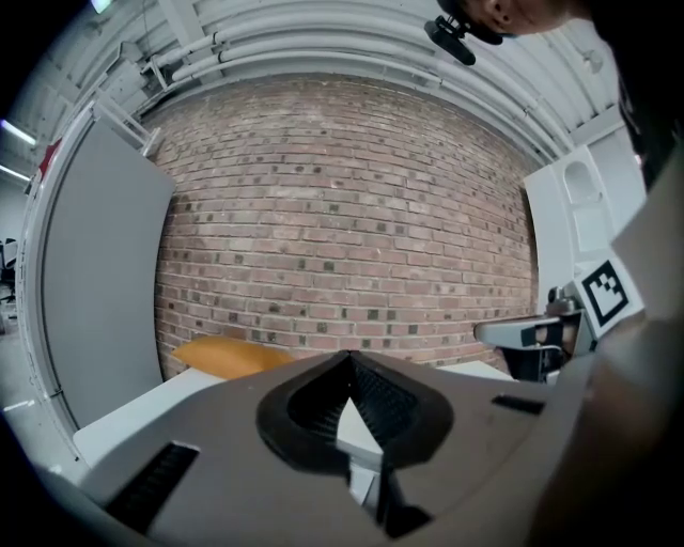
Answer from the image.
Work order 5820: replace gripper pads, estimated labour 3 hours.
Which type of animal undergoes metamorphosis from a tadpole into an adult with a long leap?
A frog

Compute the depth of point [429, 253] in camera coordinates. (Unit: millimetres)
636

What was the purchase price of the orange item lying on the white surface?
The price of the orange item cannot be determined from the photo.

Give me the depth of point [255, 135]. (Unit: millimetres)
596

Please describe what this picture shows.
A wide-angle view from a gripper shows a white object between its dark jaws, with an orange item on a white surface, a brick wall behind, white pipes overhead and part of a person at the upper right.

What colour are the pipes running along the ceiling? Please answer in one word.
White

Are the camera and point [238, 333] more than 810mm apart?
No

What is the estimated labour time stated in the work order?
The estimated labour time is 3 hours.

Along the viewing direction, how far away is the orange bag near [230, 356]? (Unit: millimetres)
377

